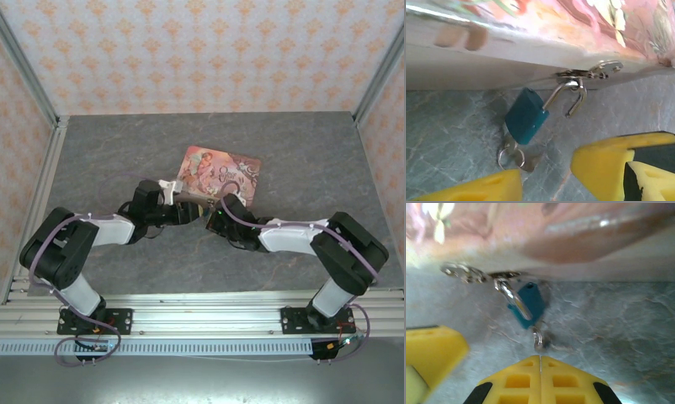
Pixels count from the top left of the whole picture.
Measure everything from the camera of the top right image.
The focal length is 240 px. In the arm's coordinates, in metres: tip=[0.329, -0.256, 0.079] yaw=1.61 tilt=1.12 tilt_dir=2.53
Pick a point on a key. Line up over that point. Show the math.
Key: at (517, 157)
Spot straight below the gripper: (482, 174)
Gap right in the picture ≈ 0.024 m
Gap up in the picture ≈ 0.010 m
Picture right, in the arm's axes = (cos(yaw), sin(yaw)) = (cos(1.61), sin(1.61)) = (-0.039, 0.999)
Picture up, in the arm's axes = (-sin(yaw), cos(yaw)) = (-0.999, -0.039)
Move = gap right * picture right + gap up * picture up = 0.024 * (-0.039, 0.999) + 0.010 * (-0.999, -0.039) = (-0.011, 0.024) m
Target = tip + move = (0.329, -0.256) + (-0.011, 0.024) = (0.318, -0.232) m
Length of the move = sqrt((-0.011)^2 + 0.024^2) = 0.026 m
Lined up before the move (within 0.02 m)? 0.026 >= 0.02, so no
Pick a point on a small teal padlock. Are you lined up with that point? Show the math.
Small teal padlock: at (524, 117)
Spot straight below the gripper: (482, 174)
Gap right in the picture ≈ 0.006 m
Gap up in the picture ≈ 0.030 m
Picture right, in the arm's axes = (cos(yaw), sin(yaw)) = (cos(1.61), sin(1.61)) = (-0.039, 0.999)
Picture up, in the arm's axes = (-sin(yaw), cos(yaw)) = (-0.999, -0.039)
Move = gap right * picture right + gap up * picture up = 0.006 * (-0.039, 0.999) + 0.030 * (-0.999, -0.039) = (-0.030, 0.005) m
Target = tip + move = (0.329, -0.256) + (-0.030, 0.005) = (0.299, -0.251) m
Length of the move = sqrt((-0.030)^2 + 0.005^2) = 0.030 m
Lined up (within 0.02 m)? 0.030 >= 0.02, so no
